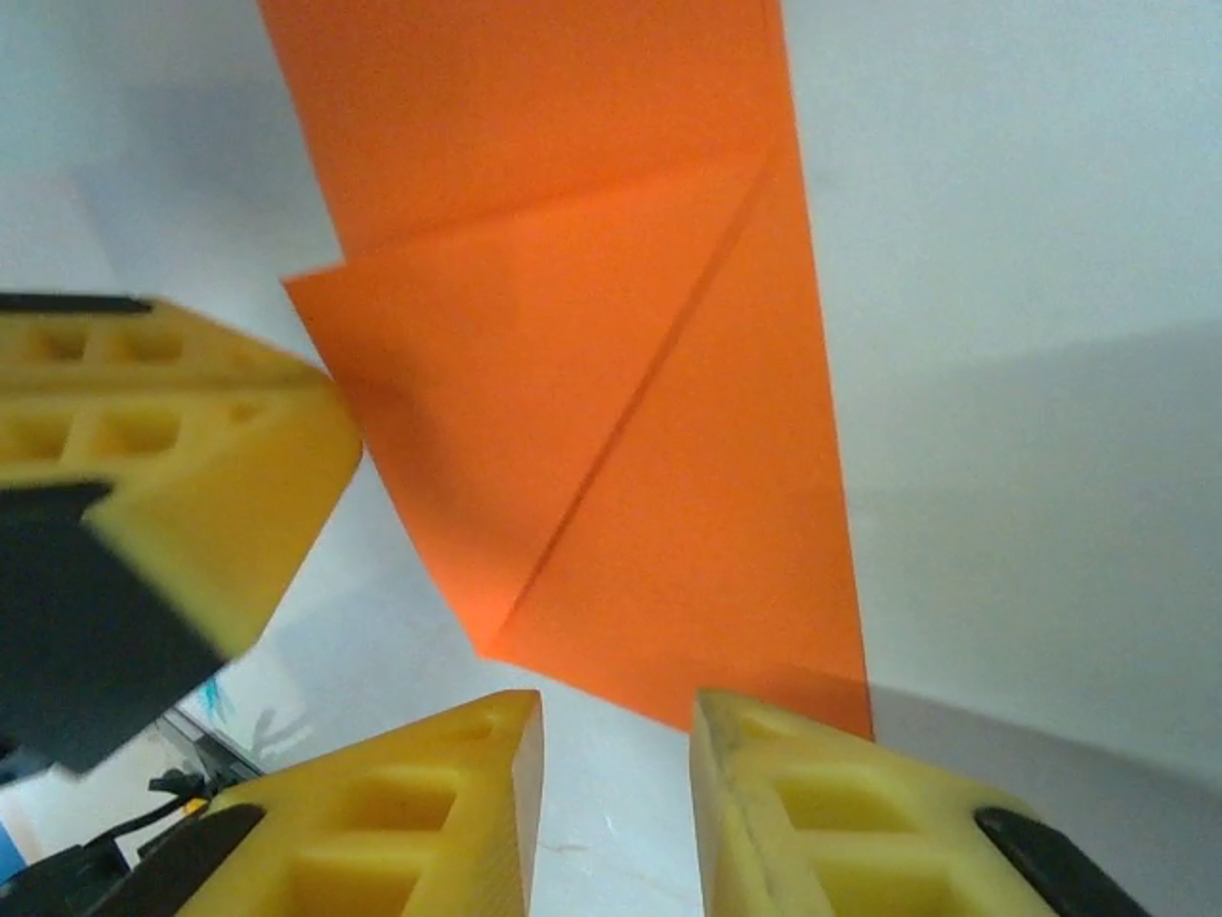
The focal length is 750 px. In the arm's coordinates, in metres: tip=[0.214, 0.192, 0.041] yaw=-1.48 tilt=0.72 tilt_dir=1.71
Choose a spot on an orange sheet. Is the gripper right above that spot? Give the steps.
Orange sheet: at (566, 329)
Spot straight below the gripper: (750, 607)
Gap right in the image ≈ -0.037 m
Gap up in the image ≈ 0.035 m
Image right, in the arm's axes = (cos(yaw), sin(yaw)) = (cos(-1.48), sin(-1.48)) = (0.091, -0.996)
Image up, in the arm's axes = (-sin(yaw), cos(yaw)) = (0.996, 0.091)
Move = gap right * image right + gap up * image up = -0.037 * (0.091, -0.996) + 0.035 * (0.996, 0.091) = (0.031, 0.040) m
Target = tip + move = (0.214, 0.192) + (0.031, 0.040) = (0.245, 0.232) m
Length of the move = sqrt(0.031^2 + 0.040^2) = 0.051 m
Lined up (within 0.02 m)? 0.051 >= 0.02, so no
